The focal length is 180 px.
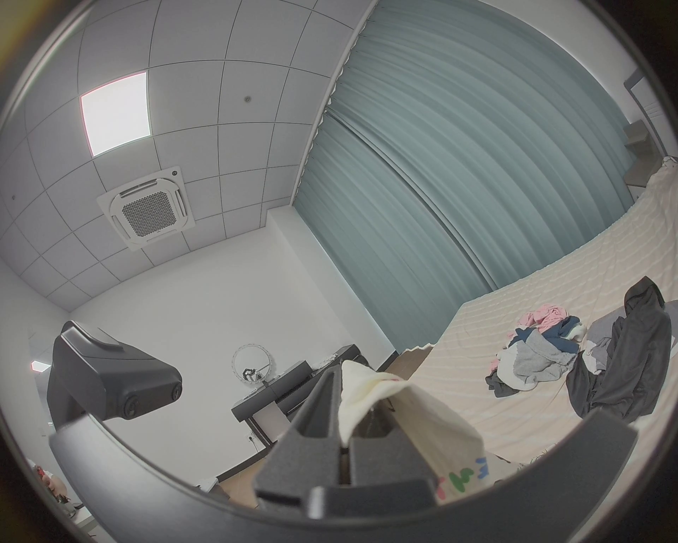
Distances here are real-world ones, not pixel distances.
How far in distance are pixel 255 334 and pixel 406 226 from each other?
220.7 centimetres

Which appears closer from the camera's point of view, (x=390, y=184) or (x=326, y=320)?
(x=390, y=184)

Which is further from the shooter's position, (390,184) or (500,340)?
(390,184)

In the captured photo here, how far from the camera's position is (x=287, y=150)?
2.03 meters

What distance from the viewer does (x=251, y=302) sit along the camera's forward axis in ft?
7.79

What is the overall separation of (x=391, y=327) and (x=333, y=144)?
2.41 metres

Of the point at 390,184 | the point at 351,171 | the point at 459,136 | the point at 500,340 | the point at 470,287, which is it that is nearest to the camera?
the point at 500,340

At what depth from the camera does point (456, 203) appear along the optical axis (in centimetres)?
123.5

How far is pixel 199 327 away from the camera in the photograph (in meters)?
1.95

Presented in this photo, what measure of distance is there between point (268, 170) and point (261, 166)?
0.14m

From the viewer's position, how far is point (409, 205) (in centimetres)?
154.8

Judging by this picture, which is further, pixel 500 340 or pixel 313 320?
pixel 313 320

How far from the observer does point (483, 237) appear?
3.847 ft

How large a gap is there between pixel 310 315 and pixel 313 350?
50.8 centimetres

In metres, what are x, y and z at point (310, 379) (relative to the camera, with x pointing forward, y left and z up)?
(1.909, 0.329, -1.240)

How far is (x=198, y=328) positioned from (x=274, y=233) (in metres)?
1.80

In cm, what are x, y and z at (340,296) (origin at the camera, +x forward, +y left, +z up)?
(253.9, -3.1, -34.5)

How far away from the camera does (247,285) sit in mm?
2463

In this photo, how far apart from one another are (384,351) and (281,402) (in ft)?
4.88

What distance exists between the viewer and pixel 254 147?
5.607 feet

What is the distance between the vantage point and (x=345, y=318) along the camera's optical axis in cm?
242.2

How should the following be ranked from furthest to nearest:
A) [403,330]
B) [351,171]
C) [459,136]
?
[403,330]
[351,171]
[459,136]

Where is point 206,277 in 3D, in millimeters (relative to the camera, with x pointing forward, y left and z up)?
(2270, 1895, -81)
